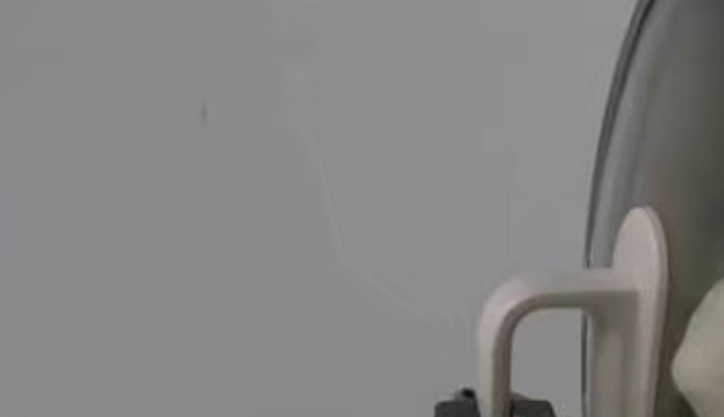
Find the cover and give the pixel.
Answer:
(583, 338)

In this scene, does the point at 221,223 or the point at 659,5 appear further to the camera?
the point at 221,223

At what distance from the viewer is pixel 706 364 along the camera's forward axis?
0.747 feet

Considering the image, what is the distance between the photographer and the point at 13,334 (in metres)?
0.510

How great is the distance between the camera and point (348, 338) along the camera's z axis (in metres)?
0.486

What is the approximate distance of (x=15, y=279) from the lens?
1.666ft

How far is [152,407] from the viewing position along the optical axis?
50.3 cm

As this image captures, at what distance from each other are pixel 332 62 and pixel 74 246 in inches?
8.77

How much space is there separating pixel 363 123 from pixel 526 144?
4.53 inches

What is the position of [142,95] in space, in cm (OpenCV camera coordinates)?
(-14.7, -7.6, 48.9)

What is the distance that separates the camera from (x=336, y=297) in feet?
1.591

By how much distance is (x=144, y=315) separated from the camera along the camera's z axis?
1.639 feet

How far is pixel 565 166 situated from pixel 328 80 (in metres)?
0.175

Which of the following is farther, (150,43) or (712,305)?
(150,43)

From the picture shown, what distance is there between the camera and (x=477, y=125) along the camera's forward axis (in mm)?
468

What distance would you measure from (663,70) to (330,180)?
0.273 metres

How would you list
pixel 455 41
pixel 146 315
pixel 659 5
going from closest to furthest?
pixel 659 5 → pixel 455 41 → pixel 146 315

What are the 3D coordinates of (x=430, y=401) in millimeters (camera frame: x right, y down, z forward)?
(51, 142, 486)
